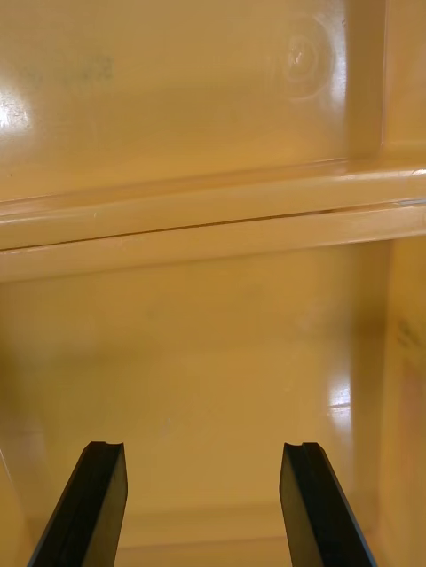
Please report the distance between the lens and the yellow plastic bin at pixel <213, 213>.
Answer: ~15.7 cm
